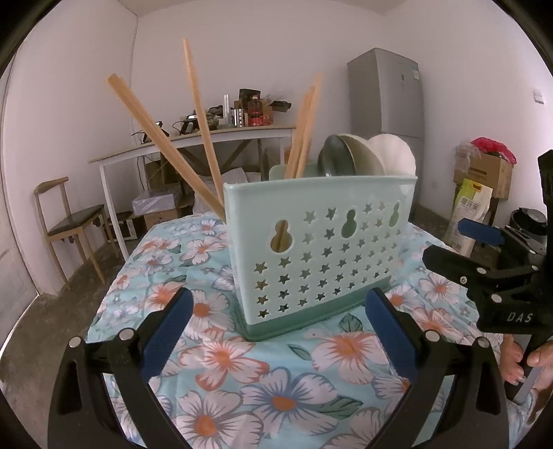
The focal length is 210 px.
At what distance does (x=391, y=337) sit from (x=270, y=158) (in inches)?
83.49

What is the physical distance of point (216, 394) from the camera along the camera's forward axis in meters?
0.118

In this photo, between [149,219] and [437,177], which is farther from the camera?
[437,177]

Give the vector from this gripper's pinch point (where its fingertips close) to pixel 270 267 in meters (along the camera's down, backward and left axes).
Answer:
(-0.010, -0.020, 0.005)

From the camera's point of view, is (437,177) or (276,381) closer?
(276,381)

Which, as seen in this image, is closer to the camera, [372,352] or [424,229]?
[372,352]

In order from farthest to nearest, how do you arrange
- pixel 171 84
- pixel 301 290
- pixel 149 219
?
1. pixel 171 84
2. pixel 149 219
3. pixel 301 290

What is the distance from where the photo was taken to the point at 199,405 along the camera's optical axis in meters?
0.107

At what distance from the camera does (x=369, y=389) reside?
0.116 meters

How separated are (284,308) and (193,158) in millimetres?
1963

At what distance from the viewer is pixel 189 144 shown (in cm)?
92.3

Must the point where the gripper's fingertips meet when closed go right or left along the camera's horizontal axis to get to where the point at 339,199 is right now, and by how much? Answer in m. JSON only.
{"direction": "right", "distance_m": 0.045}

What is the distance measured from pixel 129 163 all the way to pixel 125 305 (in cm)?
240.1

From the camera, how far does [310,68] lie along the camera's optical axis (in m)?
1.810

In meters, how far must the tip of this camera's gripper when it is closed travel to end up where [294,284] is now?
0.040

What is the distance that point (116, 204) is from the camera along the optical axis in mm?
1701

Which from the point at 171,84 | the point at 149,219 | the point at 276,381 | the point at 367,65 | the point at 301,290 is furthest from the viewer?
the point at 171,84

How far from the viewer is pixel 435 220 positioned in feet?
5.610

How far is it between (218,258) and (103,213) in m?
1.385

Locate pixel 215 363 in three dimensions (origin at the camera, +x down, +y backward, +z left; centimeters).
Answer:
(10.8, -14.5, 5.1)

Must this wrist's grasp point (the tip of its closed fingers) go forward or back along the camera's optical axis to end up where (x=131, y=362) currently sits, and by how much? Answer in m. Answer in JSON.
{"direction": "back", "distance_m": 0.083}

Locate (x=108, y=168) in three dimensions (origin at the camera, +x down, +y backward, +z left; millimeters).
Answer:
(-626, -1527, 1646)

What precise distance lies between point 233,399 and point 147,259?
26.3cm

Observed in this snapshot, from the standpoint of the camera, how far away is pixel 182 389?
118 millimetres

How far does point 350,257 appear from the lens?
0.179 metres

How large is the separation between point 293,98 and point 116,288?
2.303 metres

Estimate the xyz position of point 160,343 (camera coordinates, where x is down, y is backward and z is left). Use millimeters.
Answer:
(44, -67, 46)
